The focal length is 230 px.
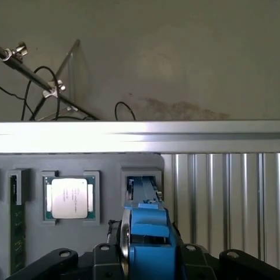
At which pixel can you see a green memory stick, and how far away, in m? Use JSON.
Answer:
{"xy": [16, 224], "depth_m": 0.227}

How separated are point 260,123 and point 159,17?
1037mm

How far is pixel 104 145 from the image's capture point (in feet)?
0.852

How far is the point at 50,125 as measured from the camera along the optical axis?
10.09 inches

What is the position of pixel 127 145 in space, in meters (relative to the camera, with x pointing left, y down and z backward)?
(0.015, 0.006, -0.262)

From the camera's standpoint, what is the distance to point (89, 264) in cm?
8.9

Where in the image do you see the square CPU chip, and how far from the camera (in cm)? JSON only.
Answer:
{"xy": [70, 199], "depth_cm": 23.4}

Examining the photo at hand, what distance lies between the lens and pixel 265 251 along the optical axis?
27.4cm

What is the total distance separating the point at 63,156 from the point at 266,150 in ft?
0.767

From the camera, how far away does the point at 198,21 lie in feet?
3.779

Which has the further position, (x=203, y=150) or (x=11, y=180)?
(x=203, y=150)

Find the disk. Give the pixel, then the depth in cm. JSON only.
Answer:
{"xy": [147, 233], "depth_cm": 10.2}

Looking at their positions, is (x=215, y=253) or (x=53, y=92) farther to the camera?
(x=53, y=92)

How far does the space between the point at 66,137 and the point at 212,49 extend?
3.569 feet

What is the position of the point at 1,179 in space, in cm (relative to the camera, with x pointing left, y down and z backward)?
(15.2, 4.4, -24.0)

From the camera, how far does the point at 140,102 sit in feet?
3.629

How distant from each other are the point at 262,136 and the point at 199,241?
14.3 cm

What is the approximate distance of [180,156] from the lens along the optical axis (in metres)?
0.269

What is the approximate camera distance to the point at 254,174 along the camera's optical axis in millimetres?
275

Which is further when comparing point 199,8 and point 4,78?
point 199,8
